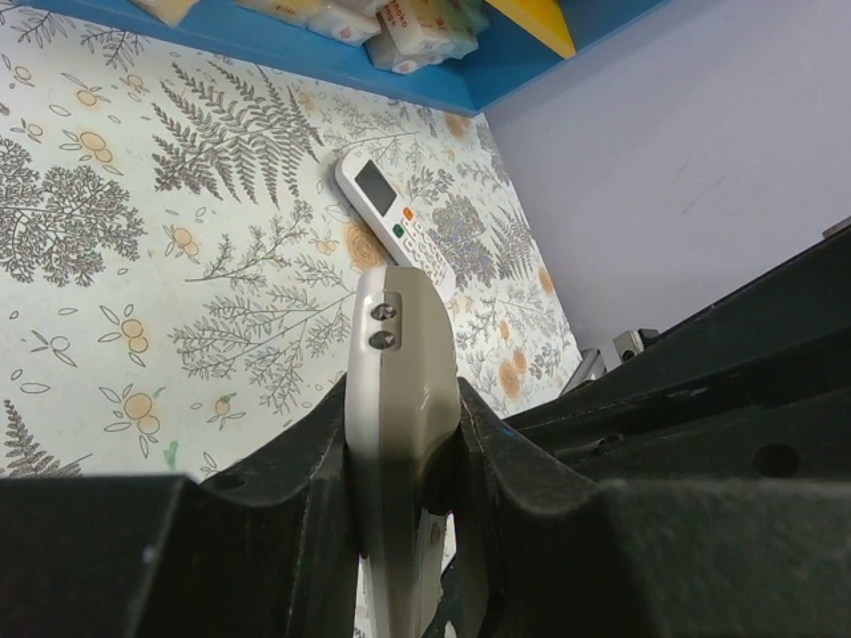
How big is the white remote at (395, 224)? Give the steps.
Physical span ~ 14.2 cm
Edge pixels: (344, 157), (451, 296)
Span in pixels = sqrt((451 - 344)**2 + (296 - 157)**2) = 175 px
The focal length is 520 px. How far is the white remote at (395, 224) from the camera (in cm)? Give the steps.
Depth = focal length * physical span / span in pixels = 520 * 14.2 / 175 = 42.2 cm
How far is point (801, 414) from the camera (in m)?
0.12
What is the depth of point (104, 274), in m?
0.24
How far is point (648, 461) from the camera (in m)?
0.13
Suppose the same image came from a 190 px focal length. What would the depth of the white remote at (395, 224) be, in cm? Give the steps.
Depth = focal length * physical span / span in pixels = 190 * 14.2 / 175 = 15.4 cm
